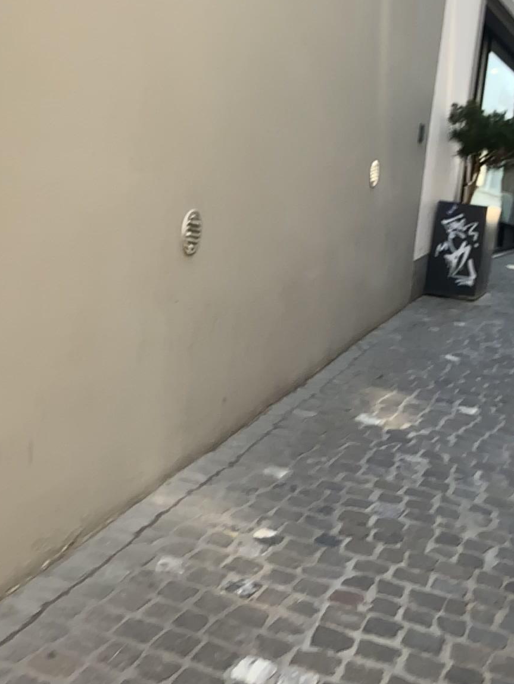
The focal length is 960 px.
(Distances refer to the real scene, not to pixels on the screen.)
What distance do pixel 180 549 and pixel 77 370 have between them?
1.96 feet

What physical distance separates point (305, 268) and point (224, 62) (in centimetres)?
147

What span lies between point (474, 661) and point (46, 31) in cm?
181

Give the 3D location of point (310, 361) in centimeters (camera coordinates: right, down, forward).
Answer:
(26, 10, 478)

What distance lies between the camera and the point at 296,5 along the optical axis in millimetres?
3888

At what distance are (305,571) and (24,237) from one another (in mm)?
1206

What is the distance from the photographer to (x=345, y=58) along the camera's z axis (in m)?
4.75

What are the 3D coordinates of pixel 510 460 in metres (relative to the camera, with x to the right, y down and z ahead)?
(1.00, 0.46, 3.77)

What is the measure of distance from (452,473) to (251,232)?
47.2 inches

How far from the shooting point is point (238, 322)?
3760mm

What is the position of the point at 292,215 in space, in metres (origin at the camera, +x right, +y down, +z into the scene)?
(0.15, -0.56, 4.21)

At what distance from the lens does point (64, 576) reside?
255 centimetres

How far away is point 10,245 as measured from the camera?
2.23 meters

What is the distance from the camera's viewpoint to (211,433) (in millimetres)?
3649

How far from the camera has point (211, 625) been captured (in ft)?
7.83

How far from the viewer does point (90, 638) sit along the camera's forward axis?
2.28 meters

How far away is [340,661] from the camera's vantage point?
2280 mm
